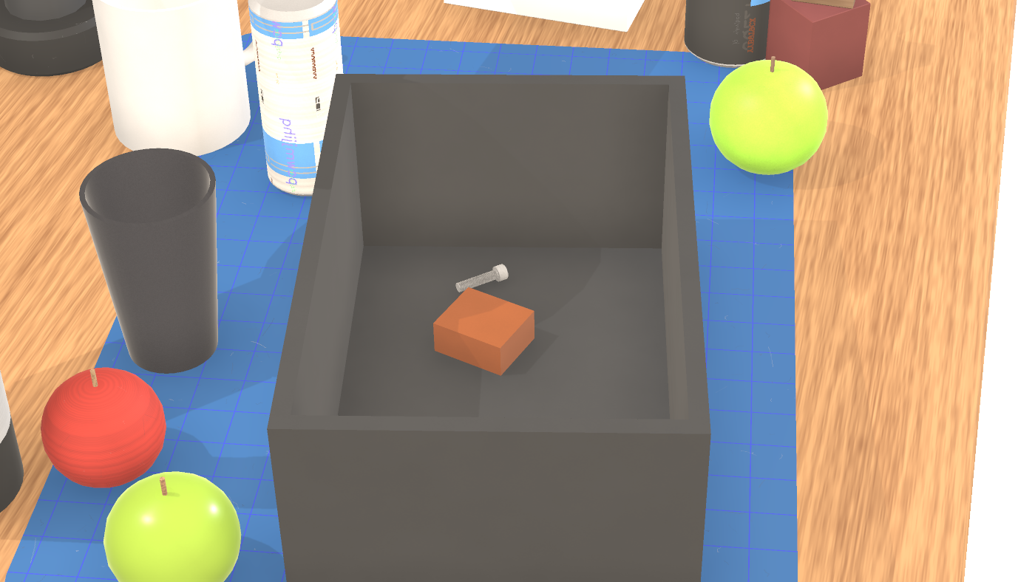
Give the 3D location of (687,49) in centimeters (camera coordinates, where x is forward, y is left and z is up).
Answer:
(133.2, -11.9, 16.9)

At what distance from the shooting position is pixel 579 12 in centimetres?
136.1

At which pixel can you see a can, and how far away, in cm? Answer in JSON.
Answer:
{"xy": [295, 84], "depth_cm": 115.0}

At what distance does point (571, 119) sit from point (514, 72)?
22.9 centimetres

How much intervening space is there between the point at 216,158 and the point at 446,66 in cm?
18.2

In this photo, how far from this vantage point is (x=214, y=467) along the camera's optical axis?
1014 millimetres

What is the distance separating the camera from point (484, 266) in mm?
1143

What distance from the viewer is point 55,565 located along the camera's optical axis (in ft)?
3.151

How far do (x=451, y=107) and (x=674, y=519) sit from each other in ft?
1.038

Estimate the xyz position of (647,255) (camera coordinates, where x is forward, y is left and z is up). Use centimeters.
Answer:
(114.9, -7.8, 2.1)

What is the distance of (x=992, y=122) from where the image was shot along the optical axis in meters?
1.263

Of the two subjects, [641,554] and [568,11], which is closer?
[641,554]

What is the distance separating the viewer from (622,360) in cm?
107.4

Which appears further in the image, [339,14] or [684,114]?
[339,14]

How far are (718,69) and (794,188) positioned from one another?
0.147 meters

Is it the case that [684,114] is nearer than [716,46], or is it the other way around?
[684,114]

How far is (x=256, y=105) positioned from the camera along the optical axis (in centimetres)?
129.0

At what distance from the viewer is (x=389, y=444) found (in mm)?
865
